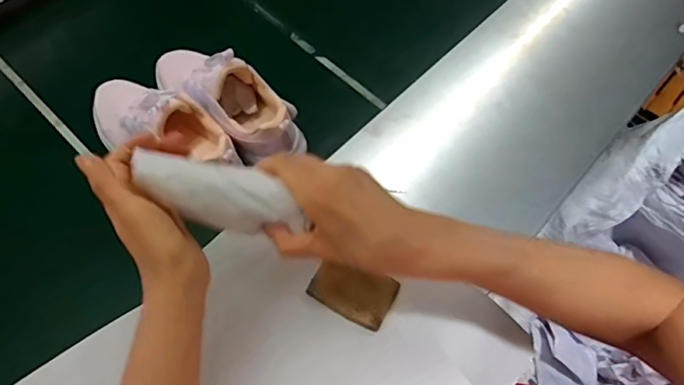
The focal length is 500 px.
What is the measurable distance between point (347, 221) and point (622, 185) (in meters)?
0.55

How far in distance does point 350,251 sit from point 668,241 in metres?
0.61

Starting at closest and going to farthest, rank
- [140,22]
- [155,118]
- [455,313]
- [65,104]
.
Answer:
[455,313]
[155,118]
[65,104]
[140,22]

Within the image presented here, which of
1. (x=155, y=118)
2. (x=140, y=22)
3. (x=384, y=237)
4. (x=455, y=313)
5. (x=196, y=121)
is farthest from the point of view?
(x=140, y=22)

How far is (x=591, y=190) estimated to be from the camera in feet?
2.38

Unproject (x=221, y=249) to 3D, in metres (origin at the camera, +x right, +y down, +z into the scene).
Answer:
(-0.103, 0.049, 0.424)

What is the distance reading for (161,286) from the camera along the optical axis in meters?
0.34

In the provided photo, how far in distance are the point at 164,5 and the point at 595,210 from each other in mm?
698

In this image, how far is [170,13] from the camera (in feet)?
2.37

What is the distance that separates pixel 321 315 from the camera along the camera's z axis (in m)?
0.43

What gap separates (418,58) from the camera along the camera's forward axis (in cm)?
76.9

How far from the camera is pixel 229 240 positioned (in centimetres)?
42.9

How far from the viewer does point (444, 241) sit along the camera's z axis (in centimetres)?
35.3

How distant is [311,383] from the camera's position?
0.41 metres

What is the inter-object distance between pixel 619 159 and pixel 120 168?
68.0cm

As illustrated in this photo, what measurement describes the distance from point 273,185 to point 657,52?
0.62m

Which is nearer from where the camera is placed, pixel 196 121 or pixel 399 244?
pixel 399 244

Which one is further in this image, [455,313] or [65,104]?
[65,104]

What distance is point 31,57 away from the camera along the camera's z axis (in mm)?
676

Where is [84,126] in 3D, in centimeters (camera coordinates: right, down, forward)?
(-32.8, -8.4, 63.2)

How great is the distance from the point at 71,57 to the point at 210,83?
26.5cm

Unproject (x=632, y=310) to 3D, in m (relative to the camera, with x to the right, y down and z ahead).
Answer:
(0.210, 0.085, 0.360)
